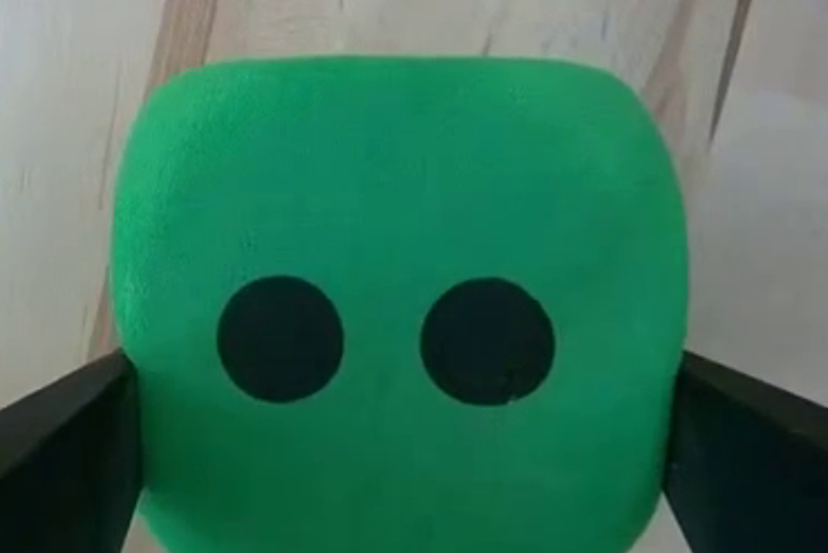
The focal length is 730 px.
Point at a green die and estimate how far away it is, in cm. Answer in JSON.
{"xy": [401, 251], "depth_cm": 9.3}
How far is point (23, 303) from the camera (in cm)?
17.7
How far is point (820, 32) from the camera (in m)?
0.163
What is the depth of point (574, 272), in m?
0.092
